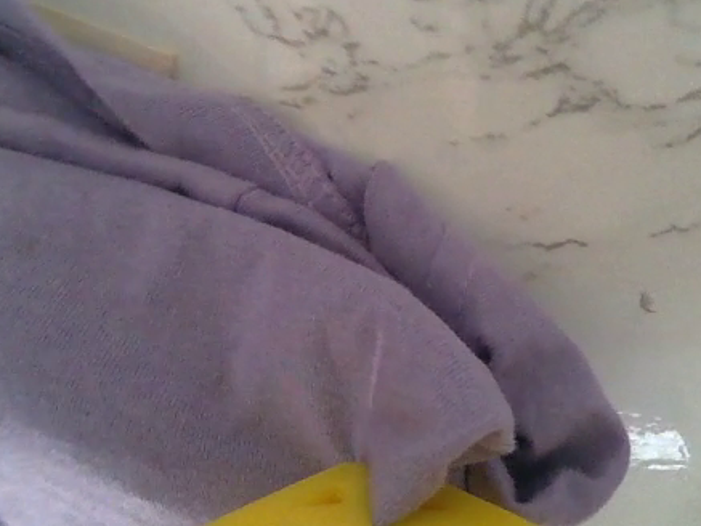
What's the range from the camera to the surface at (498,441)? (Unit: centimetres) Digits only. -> 8.6
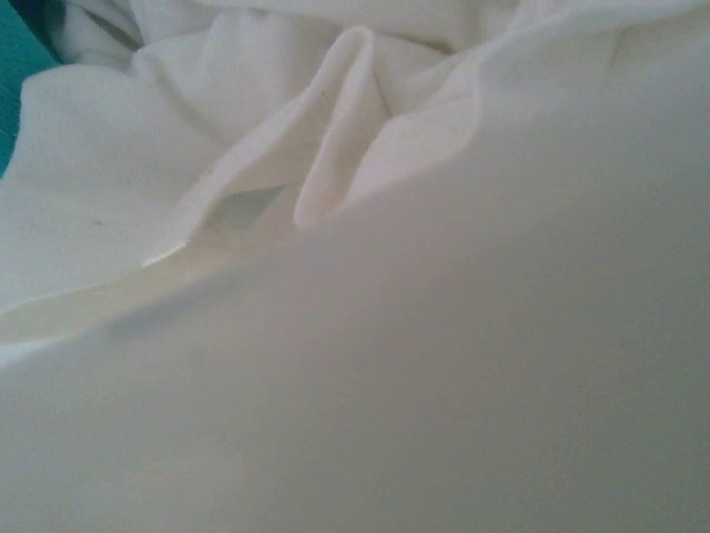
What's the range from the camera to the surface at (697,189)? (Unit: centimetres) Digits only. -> 9.5
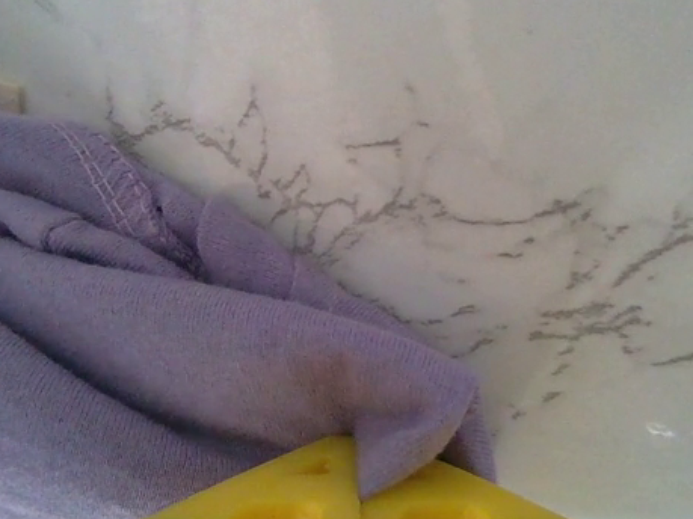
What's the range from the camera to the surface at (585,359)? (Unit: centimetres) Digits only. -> 8.0
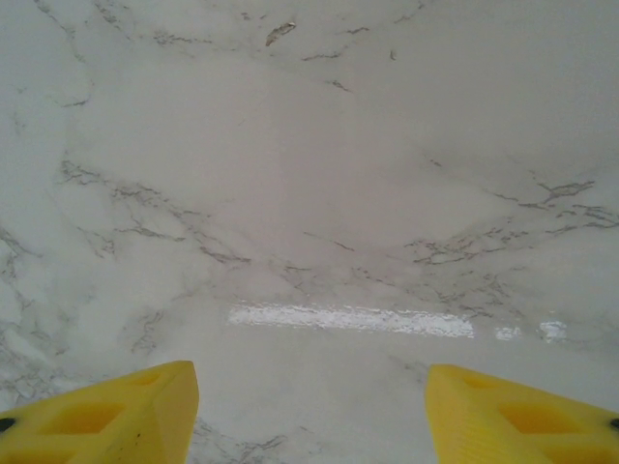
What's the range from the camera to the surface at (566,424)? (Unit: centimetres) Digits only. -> 6.5
